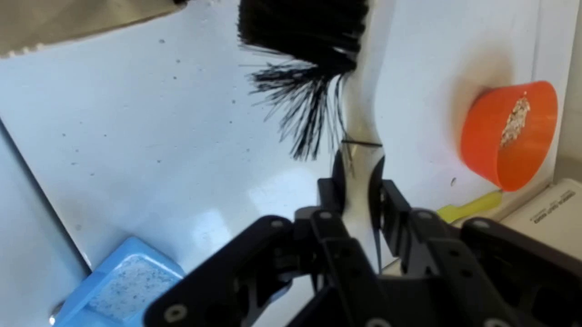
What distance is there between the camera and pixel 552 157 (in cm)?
49.3

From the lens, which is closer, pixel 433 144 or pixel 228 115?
pixel 228 115

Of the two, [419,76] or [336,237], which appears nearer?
[336,237]

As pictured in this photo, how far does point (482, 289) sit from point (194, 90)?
190 mm

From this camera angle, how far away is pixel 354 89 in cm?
15.3

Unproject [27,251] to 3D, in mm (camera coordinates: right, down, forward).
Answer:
(-160, 52, 201)

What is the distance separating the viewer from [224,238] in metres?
0.259

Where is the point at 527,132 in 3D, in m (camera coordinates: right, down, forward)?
(0.266, -0.037, 0.381)

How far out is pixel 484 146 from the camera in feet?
1.092

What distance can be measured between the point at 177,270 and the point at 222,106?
12.1cm

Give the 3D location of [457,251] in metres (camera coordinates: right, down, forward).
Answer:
(0.048, 0.025, 0.098)

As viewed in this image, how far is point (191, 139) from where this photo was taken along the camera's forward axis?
0.224m

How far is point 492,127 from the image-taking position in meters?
0.324

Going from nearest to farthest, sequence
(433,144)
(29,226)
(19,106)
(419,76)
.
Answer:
(19,106) → (29,226) → (419,76) → (433,144)

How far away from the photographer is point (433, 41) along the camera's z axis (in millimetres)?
303

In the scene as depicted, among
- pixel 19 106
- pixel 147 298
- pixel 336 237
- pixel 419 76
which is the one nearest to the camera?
pixel 336 237

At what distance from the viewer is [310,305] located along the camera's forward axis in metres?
0.086

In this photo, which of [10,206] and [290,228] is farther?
[10,206]

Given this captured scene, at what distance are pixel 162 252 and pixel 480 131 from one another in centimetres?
31.4

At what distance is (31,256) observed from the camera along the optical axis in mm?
203

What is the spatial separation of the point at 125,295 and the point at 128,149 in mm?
104

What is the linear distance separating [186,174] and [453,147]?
28.4cm
